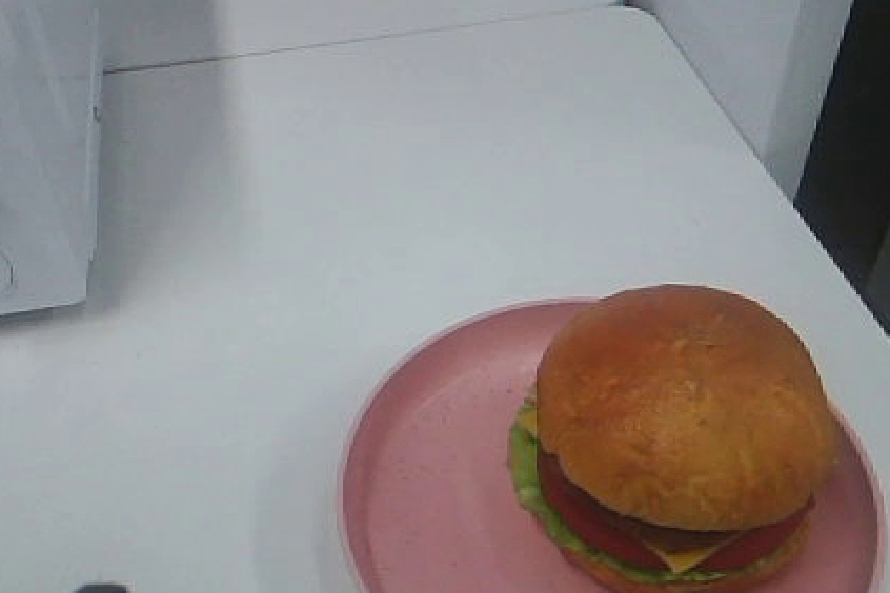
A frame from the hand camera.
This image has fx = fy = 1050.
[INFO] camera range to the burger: 343mm.
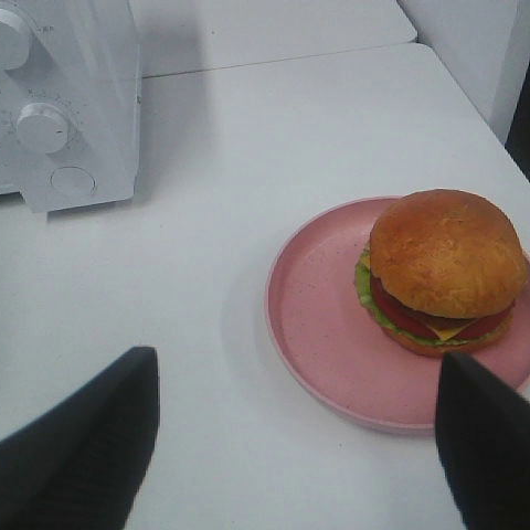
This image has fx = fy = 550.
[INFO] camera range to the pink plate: 400mm.
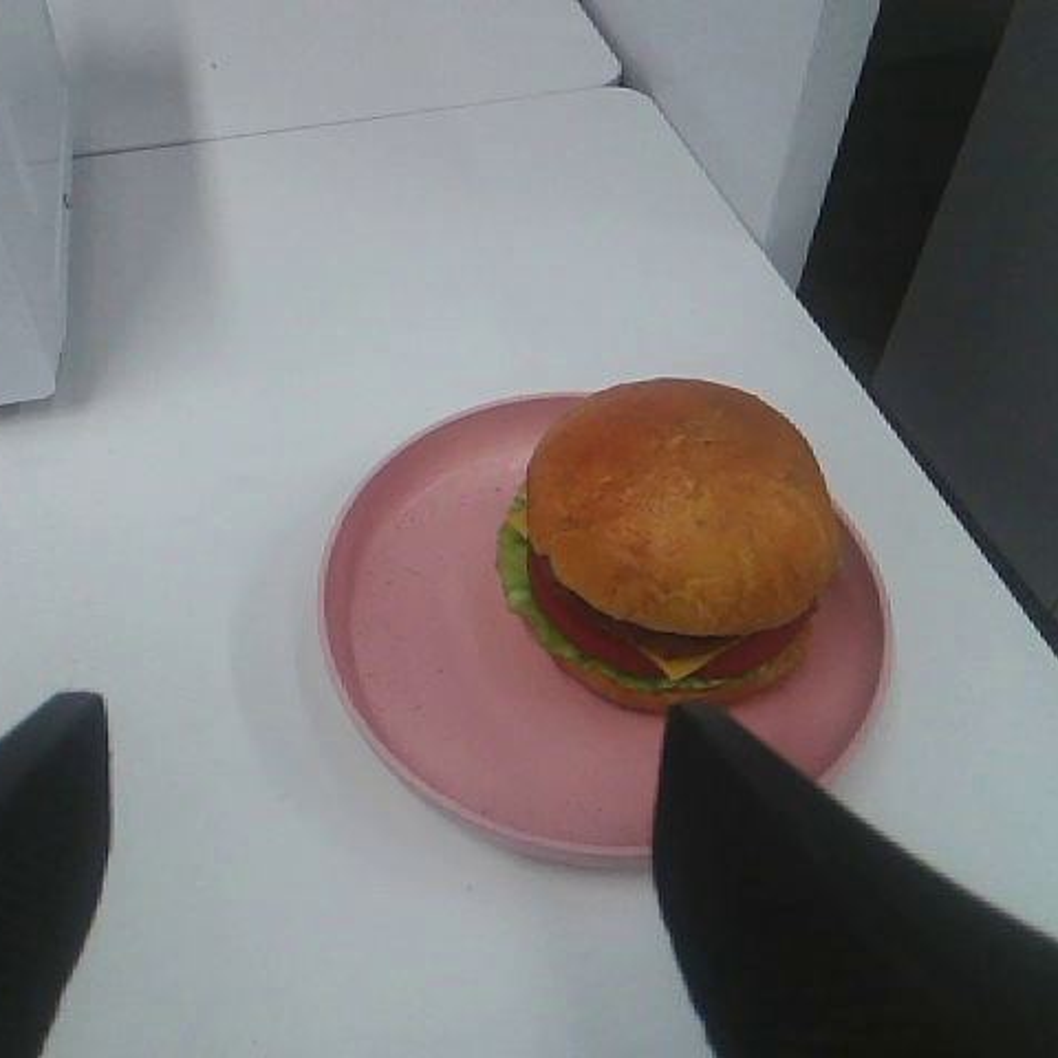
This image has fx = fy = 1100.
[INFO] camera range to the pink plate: 400mm.
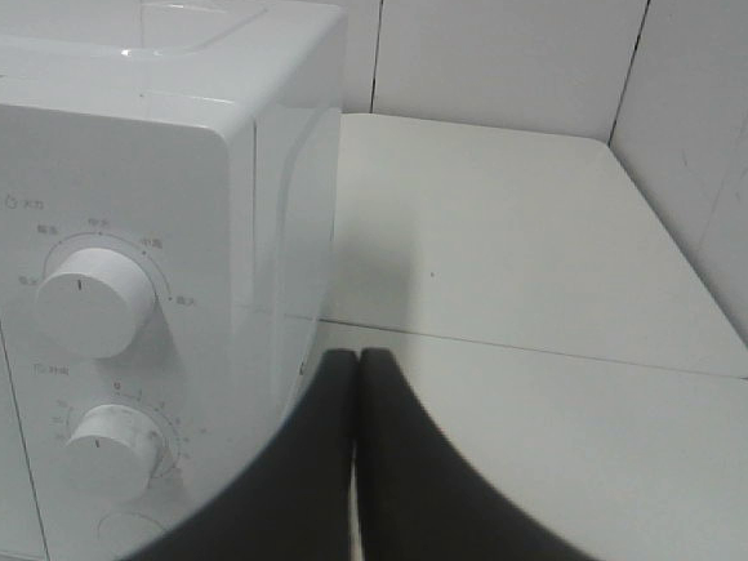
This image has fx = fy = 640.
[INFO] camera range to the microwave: 214mm.
